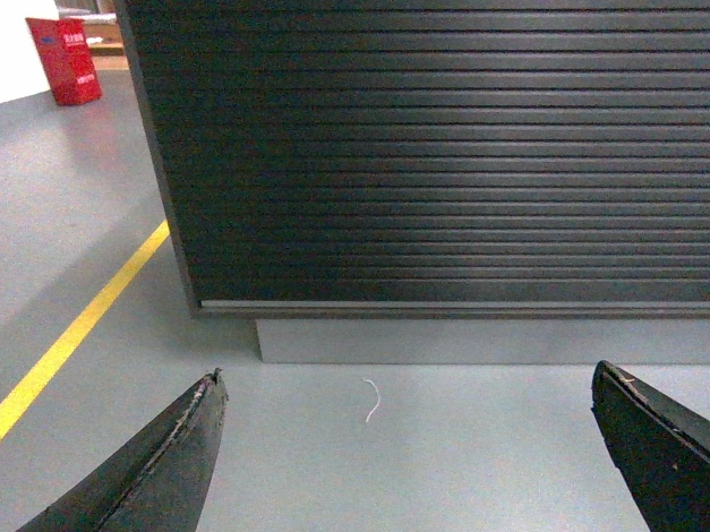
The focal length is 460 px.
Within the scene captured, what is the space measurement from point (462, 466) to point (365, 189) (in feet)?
1.488

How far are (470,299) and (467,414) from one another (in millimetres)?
202

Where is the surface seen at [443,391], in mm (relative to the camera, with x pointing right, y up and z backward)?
(161, -230, -827)

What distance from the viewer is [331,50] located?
23.30 inches

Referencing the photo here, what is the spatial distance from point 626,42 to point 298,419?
0.736 m

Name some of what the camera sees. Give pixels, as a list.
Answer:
- red container (67, 60)

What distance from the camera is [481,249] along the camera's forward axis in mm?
710

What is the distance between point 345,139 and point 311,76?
0.093m

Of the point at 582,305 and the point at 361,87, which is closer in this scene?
the point at 361,87

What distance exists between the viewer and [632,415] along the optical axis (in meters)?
0.083

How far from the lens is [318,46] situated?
591 millimetres

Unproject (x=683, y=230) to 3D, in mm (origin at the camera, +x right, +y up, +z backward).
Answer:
(508, 55, -691)

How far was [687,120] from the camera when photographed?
0.614 m

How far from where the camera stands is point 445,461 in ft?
2.320

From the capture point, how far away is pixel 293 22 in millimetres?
583

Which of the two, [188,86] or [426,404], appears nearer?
[188,86]

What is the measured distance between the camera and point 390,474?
69.4 centimetres
